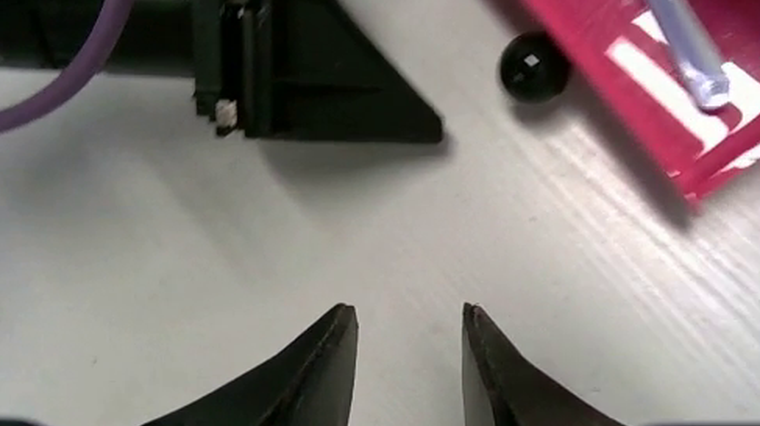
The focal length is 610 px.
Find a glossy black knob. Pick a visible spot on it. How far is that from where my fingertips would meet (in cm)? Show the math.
Where the fingertips would meet: pixel (408, 320), depth ≈ 14.9 cm
Glossy black knob: pixel (536, 71), depth ≈ 24.7 cm
Ahead = object depth - fingertip depth = 24.7 - 14.9 = 9.8 cm
Right of the fingertips ≈ 4.7 cm
Down from the fingertips ≈ -9.0 cm
Distance = √(ahead² + right² + down²) = √(9.8² + 4.7² + (-9.0)²) = 14.1 cm
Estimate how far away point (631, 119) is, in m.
0.251
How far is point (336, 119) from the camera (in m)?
0.258
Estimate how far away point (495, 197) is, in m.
0.282
